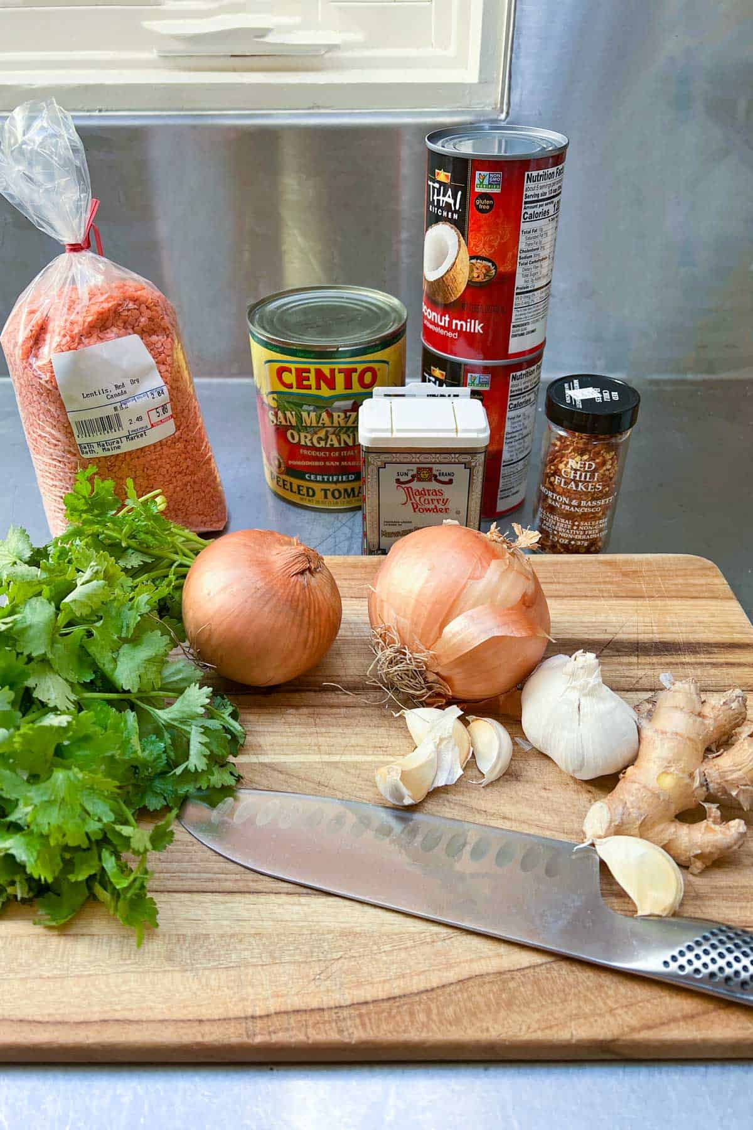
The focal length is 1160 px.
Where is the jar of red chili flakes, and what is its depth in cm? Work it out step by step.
Location: (584, 461)
Endpoints: (568, 552), (595, 375)
Size in pixels = √((595 - 568)² + (552 - 375)²) = 179 px
Real size ≈ 10.3 cm
Distance = focal length × real size / size in pixels = 1160 × 10.3 / 179 = 66.7 cm
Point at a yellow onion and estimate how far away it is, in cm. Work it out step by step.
Location: (457, 614)
Endpoints: (376, 652), (534, 575)
Size in pixels = √((534 - 376)² + (652 - 575)²) = 176 px
Real size ≈ 8.9 cm
Distance = focal length × real size / size in pixels = 1160 × 8.9 / 176 = 58.7 cm
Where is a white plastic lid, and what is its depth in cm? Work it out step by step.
Location: (422, 419)
Endpoints: (358, 417), (488, 422)
Size in pixels = √((488 - 358)² + (422 - 417)²) = 130 px
Real size ≈ 7.2 cm
Distance = focal length × real size / size in pixels = 1160 × 7.2 / 130 = 64.2 cm
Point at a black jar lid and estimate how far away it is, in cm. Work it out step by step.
Location: (592, 403)
Endpoints: (546, 398), (637, 409)
Size in pixels = √((637 - 546)² + (409 - 398)²) = 92 px
Real size ≈ 5.1 cm
Distance = focal length × real size / size in pixels = 1160 × 5.1 / 92 = 64.3 cm
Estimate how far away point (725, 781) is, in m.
0.546
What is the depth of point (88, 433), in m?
0.642
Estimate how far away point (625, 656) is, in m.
0.631
